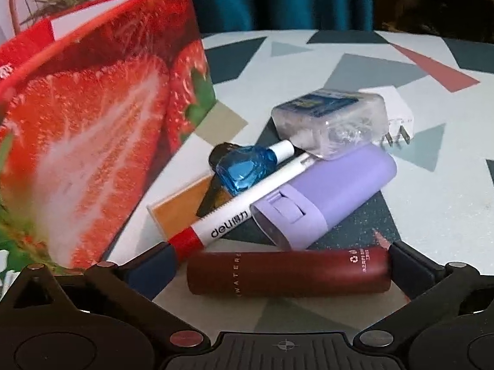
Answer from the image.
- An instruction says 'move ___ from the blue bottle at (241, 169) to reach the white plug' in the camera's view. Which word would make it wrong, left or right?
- left
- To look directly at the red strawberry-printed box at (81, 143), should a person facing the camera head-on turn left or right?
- right
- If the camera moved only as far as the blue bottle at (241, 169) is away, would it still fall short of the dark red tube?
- no
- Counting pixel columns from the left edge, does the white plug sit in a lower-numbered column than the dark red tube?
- no
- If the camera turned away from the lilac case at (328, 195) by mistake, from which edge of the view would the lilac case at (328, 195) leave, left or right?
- right
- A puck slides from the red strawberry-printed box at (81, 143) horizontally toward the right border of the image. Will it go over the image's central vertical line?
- yes
